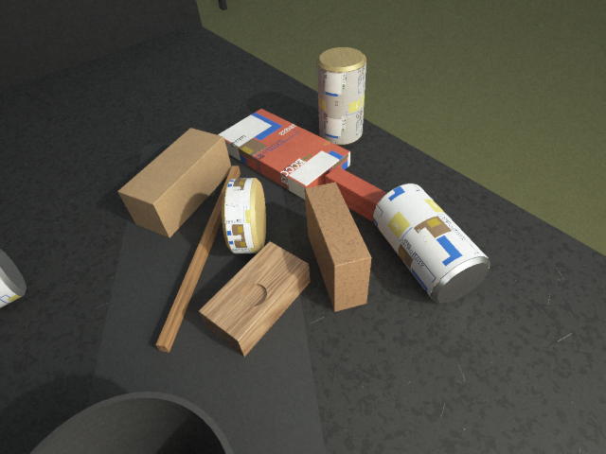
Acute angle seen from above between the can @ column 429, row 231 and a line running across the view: 67°
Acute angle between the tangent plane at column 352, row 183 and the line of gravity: 89°
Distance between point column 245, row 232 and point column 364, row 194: 15.4cm
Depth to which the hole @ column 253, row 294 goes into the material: 0.4cm
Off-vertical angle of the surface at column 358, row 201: 0°
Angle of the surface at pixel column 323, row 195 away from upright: 90°
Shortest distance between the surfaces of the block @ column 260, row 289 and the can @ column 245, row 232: 0.5cm
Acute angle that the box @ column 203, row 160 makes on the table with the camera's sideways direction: 63°
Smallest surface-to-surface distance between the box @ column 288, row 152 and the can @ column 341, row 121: 1.8cm
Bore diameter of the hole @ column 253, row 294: 2.7cm
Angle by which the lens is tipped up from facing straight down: 42°
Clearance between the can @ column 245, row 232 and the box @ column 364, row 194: 8.4cm
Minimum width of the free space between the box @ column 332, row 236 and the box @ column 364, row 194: 4.0cm
